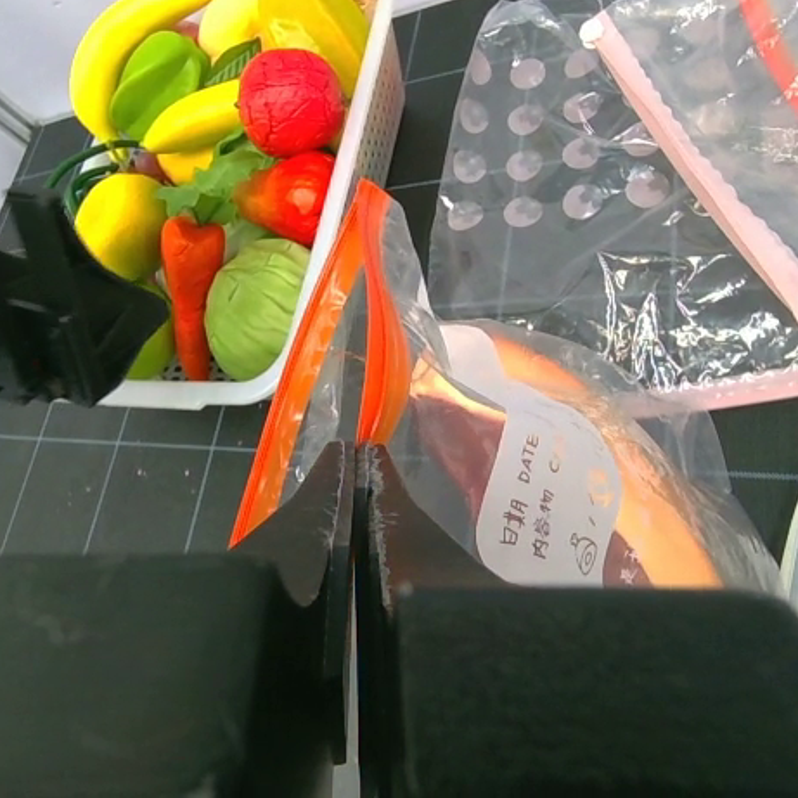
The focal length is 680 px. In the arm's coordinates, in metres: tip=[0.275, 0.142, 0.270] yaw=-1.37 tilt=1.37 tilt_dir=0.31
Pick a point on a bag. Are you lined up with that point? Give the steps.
Bag: at (767, 75)
Spot straight below the gripper: (592, 615)
Offset right in the picture ≈ 0.145 m
Offset up in the picture ≈ 0.281 m
Picture right, in the arm's axes = (cos(yaw), sin(yaw)) = (cos(-1.37), sin(-1.37)) = (0.199, -0.980)
Picture up, in the arm's axes = (-sin(yaw), cos(yaw)) = (0.980, 0.199)
Move = offset right · picture right + offset up · picture up = 0.145 · (0.199, -0.980) + 0.281 · (0.980, 0.199) = (0.304, -0.086) m
Goal = tip + move = (0.275, 0.142) + (0.304, -0.086) = (0.579, 0.056) m
Length of the move = √(0.304² + (-0.086)²) = 0.316 m
Lined up (within 0.02 m)? 0.316 ≥ 0.02, so no
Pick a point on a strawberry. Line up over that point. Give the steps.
Strawberry: at (283, 196)
Spot straight below the gripper: (592, 615)
Offset right in the picture ≈ -0.135 m
Offset up in the picture ≈ 0.246 m
Picture right, in the arm's axes = (cos(yaw), sin(yaw)) = (cos(-1.37), sin(-1.37)) = (0.199, -0.980)
Picture up, in the arm's axes = (-sin(yaw), cos(yaw)) = (0.980, 0.199)
Move = offset right · picture right + offset up · picture up = -0.135 · (0.199, -0.980) + 0.246 · (0.980, 0.199) = (0.214, 0.181) m
Goal = tip + move = (0.275, 0.142) + (0.214, 0.181) = (0.489, 0.323) m
Length of the move = √(0.214² + 0.181²) = 0.280 m
Lined up before moving (within 0.02 m)? 0.280 ≥ 0.02, so no
